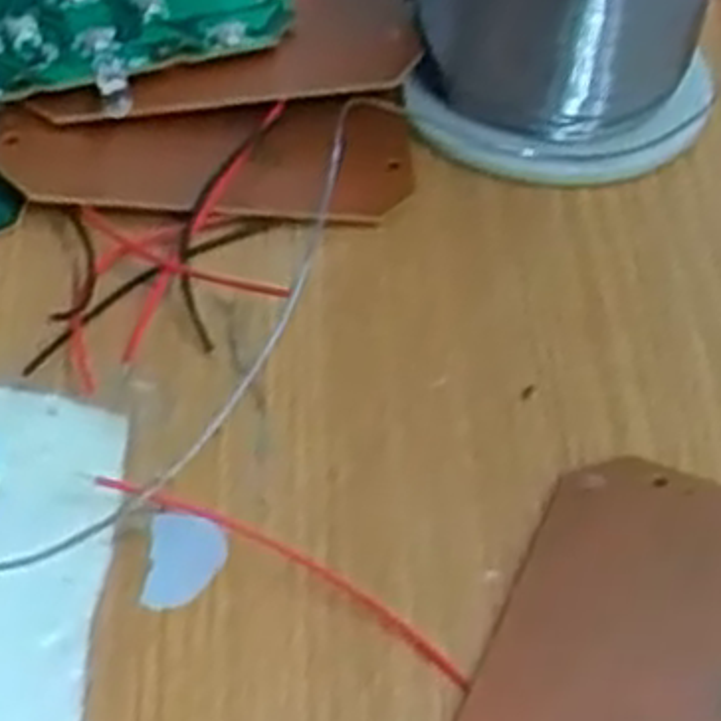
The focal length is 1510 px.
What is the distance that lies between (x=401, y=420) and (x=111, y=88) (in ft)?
0.259

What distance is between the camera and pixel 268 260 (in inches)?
10.34

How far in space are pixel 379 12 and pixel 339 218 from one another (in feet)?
0.161

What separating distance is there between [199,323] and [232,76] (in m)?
0.052

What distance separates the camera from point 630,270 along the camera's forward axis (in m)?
0.265

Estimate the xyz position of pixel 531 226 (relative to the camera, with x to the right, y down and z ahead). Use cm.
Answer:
(3.1, -2.4, 27.7)

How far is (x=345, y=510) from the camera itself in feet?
0.748

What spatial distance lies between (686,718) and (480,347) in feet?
0.239

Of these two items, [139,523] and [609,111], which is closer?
[139,523]

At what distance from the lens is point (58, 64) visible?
0.873 feet

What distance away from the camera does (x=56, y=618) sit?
20.7 centimetres

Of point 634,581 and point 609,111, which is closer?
point 634,581

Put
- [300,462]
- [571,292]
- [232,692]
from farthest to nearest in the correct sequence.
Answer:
1. [571,292]
2. [300,462]
3. [232,692]

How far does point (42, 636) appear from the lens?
0.675 ft

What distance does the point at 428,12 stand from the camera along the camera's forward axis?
0.280 meters

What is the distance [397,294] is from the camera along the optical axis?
26.2cm

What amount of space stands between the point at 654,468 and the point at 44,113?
12.2cm

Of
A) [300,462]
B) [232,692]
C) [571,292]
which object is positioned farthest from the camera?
[571,292]

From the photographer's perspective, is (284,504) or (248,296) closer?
(284,504)

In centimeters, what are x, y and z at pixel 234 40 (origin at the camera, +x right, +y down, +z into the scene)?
(-2.3, -5.8, 27.4)

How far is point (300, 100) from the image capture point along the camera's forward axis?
274mm

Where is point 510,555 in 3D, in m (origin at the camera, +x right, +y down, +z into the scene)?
(0.022, 0.029, 0.225)

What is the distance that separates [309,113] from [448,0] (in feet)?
0.104
